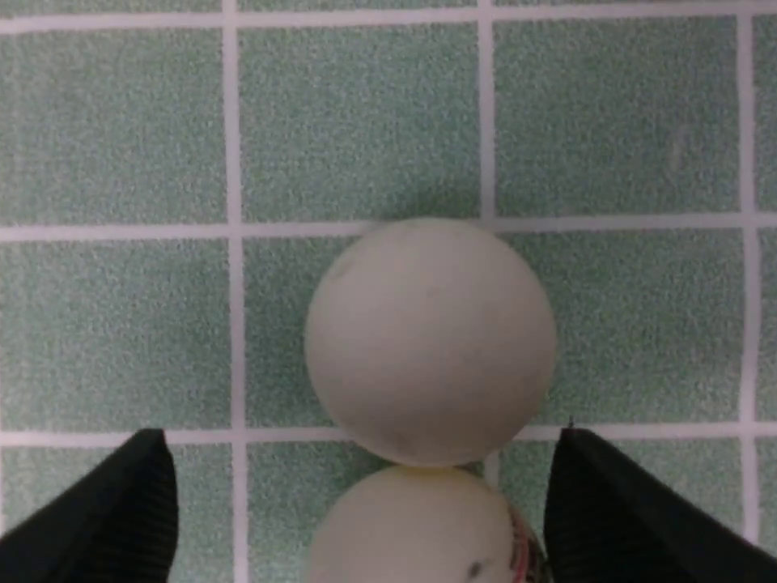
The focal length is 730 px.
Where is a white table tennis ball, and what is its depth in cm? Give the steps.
Location: (430, 346)
Endpoints: (342, 254), (518, 430)
Apparent size = √((518 − 342)² + (430 − 254)²) = 249 px
Actual size ≈ 3.8 cm
Depth = focal length × actual size ÷ apparent size = 730 × 3.8 ÷ 249 = 11.1 cm
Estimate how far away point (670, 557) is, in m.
0.079
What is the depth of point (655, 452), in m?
0.137
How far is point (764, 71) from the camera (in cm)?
13.6
